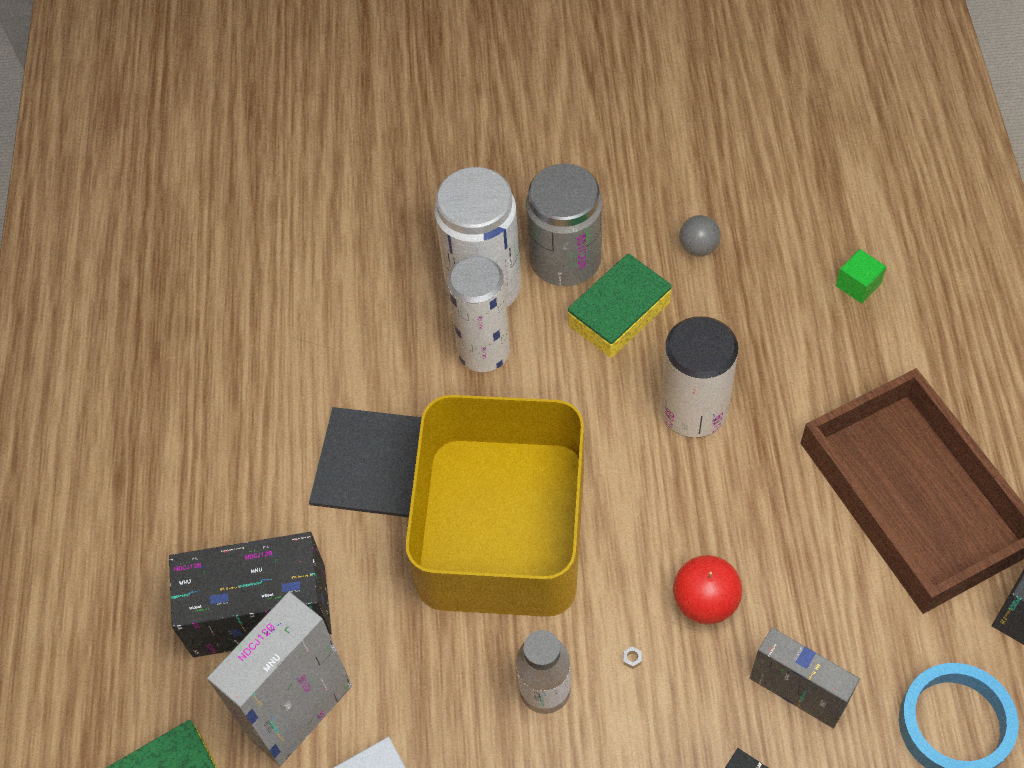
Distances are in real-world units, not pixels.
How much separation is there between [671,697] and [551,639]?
0.491ft

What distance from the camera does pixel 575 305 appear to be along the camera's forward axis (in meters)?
1.440

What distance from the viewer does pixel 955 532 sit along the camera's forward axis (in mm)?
1330

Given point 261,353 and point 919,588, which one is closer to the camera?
point 919,588

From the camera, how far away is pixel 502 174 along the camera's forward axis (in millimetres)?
1568

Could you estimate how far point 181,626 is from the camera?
1240 mm

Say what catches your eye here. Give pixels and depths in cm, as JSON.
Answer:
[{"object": "jar", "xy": [564, 224], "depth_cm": 139.7}]

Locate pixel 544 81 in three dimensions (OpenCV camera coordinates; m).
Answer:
(0.037, -0.343, 1.633)

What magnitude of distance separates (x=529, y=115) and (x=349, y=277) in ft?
0.936

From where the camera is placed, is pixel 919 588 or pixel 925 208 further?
pixel 925 208

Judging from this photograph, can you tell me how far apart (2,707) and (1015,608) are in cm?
89.6

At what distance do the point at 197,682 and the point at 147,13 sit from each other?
83.9 centimetres

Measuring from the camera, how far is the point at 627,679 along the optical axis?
50.29 inches

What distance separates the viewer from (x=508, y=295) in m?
1.459

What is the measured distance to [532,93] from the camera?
63.96 inches

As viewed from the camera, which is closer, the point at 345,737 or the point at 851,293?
the point at 345,737

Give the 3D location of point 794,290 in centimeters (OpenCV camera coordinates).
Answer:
(28.9, -9.6, 147.5)

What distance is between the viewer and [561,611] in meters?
1.308
